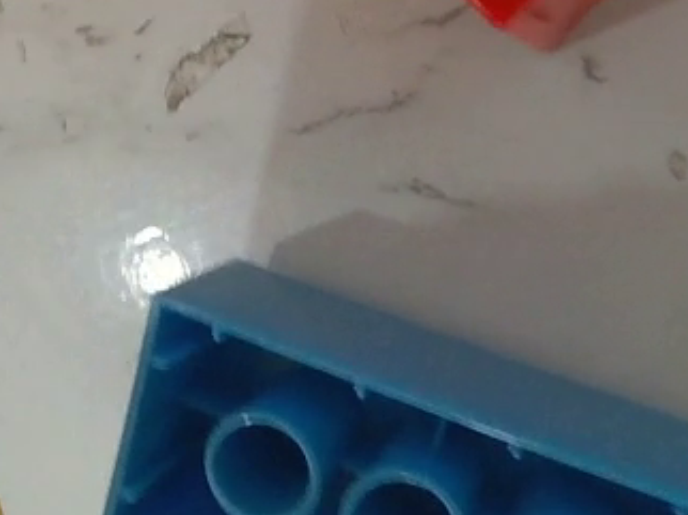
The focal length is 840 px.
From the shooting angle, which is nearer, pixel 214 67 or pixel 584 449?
pixel 584 449

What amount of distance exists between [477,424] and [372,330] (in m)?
0.02

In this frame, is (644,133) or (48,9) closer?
(644,133)

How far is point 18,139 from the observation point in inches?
4.68

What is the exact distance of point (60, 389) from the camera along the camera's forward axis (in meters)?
0.12

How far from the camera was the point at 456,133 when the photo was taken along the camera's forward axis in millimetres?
99

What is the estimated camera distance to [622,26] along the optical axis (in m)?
0.09

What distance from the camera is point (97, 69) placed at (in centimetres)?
11.3

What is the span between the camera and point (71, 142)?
0.12m

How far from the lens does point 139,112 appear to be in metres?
0.11

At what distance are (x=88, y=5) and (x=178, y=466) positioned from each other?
0.199ft

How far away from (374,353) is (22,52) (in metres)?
0.07

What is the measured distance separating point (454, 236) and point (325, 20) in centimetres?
3.1

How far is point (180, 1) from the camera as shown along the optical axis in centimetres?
10.7

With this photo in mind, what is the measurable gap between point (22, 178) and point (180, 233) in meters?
0.03

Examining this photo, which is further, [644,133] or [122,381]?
[122,381]

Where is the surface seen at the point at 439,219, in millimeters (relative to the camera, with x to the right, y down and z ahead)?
(12, -5, 102)

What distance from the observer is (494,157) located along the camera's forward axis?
98 mm

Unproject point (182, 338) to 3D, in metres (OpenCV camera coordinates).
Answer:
(-0.017, 0.009, 0.093)

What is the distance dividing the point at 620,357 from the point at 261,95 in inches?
2.14

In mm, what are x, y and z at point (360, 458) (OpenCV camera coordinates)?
(2, 22, 96)
